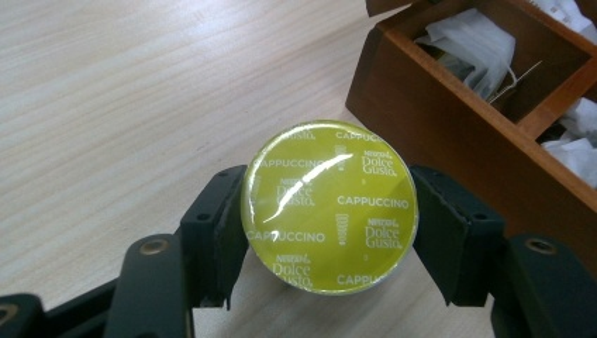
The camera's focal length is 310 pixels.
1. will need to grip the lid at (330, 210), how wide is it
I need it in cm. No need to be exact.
5 cm
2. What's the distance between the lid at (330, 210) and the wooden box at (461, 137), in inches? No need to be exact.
3 in
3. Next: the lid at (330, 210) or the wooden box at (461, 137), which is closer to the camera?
the lid
